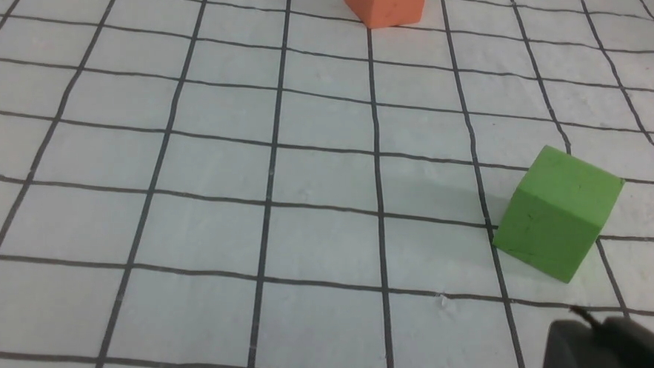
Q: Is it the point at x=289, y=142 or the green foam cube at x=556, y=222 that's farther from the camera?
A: point at x=289, y=142
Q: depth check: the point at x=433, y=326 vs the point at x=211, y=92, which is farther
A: point at x=211, y=92
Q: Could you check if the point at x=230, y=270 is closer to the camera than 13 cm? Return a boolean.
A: False
